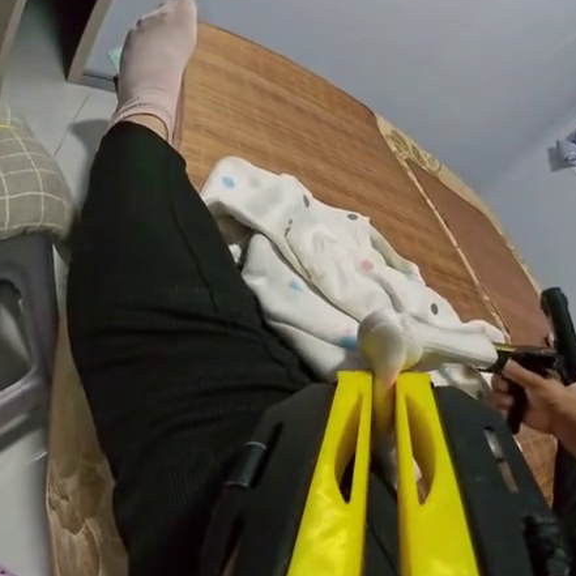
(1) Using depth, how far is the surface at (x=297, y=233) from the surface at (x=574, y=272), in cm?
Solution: The straight-line distance between the surface at (x=297, y=233) and the surface at (x=574, y=272) is 256.4 cm.
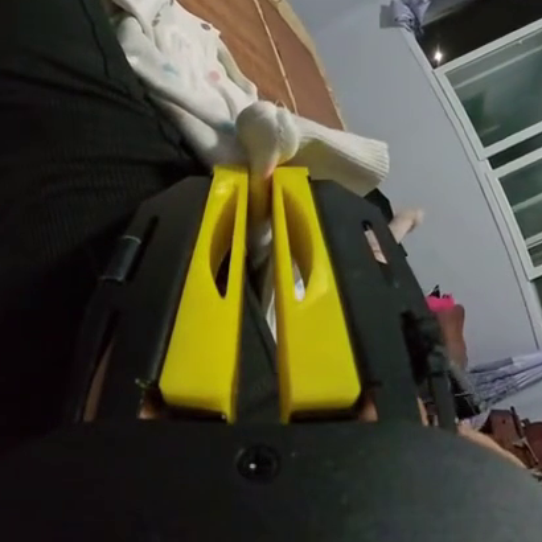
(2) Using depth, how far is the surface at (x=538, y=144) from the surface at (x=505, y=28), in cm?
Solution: The straight-line distance between the surface at (x=538, y=144) and the surface at (x=505, y=28) is 101.2 cm.
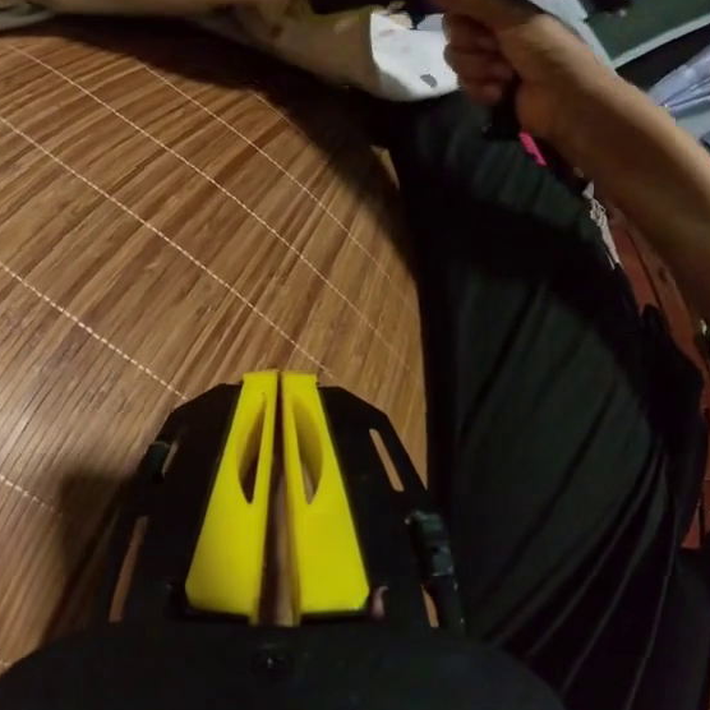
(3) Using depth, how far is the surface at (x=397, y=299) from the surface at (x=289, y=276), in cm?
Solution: The straight-line distance between the surface at (x=397, y=299) and the surface at (x=289, y=276) is 14.4 cm.
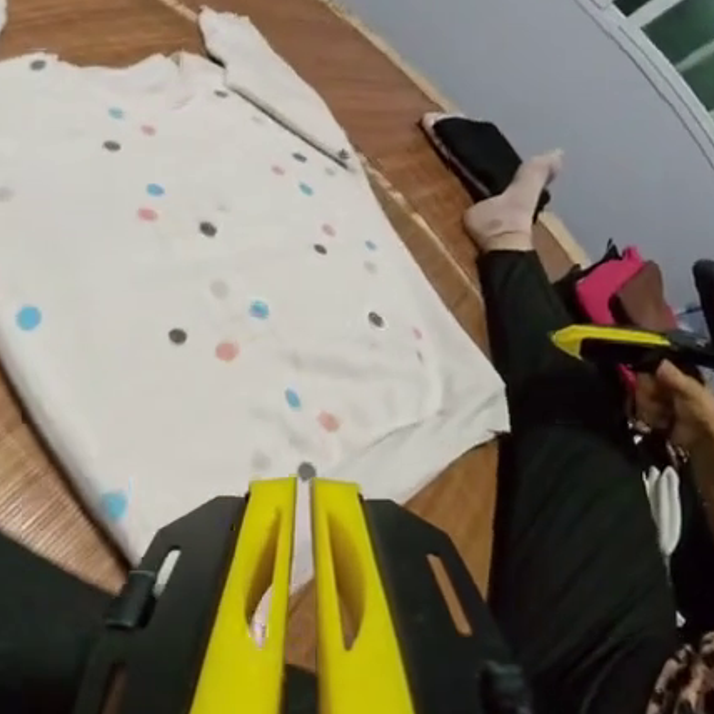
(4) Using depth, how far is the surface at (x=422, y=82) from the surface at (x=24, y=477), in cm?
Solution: The straight-line distance between the surface at (x=422, y=82) and the surface at (x=24, y=477) is 161.4 cm.
